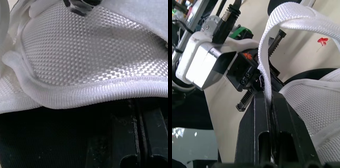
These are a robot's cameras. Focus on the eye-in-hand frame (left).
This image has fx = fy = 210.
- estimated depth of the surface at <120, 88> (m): 0.064
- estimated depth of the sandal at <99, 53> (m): 0.074
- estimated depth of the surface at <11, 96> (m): 0.096
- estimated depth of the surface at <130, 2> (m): 0.060
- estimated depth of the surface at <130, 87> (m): 0.064
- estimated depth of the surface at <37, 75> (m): 0.081
